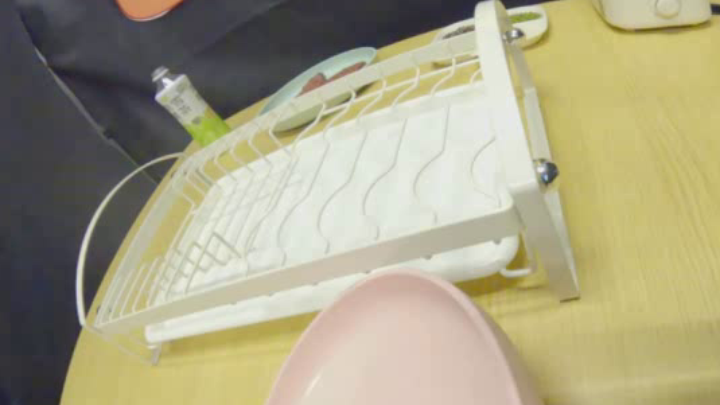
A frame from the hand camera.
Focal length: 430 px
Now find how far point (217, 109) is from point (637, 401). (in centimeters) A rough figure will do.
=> approx. 103 centimeters
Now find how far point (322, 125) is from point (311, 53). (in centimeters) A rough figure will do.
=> approx. 39 centimeters
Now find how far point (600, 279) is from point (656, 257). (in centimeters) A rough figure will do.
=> approx. 3 centimeters
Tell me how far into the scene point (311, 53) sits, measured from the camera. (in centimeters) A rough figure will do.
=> approx. 84 centimeters
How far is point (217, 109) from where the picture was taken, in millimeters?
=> approx. 978 millimeters
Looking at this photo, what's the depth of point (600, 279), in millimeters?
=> approx. 197 millimeters
